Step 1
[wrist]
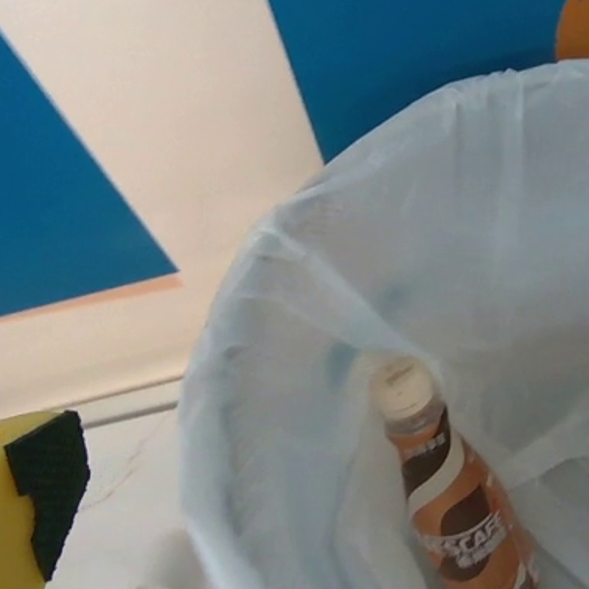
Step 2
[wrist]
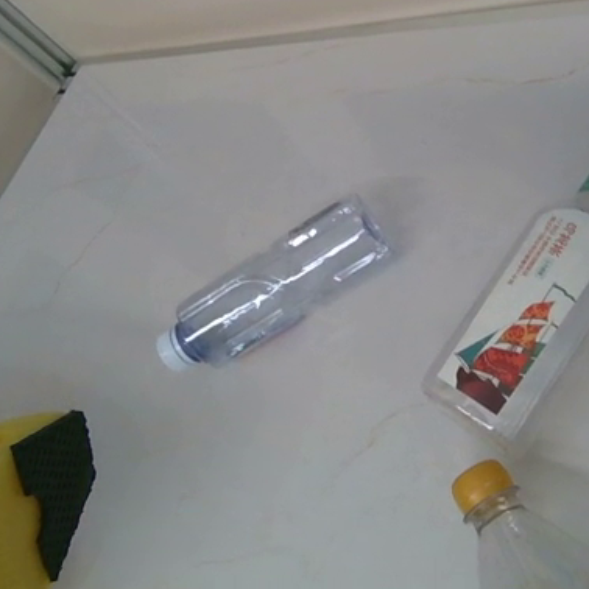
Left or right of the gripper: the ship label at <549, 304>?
Right, no doubt.
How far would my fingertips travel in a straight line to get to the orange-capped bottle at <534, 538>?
It's 236 mm.
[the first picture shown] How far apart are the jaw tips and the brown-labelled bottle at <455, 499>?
Around 261 mm, I'd say.
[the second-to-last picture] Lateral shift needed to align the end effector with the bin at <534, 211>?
Estimate: 77 mm right.
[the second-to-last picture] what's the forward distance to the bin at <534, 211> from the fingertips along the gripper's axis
Roughly 210 mm.
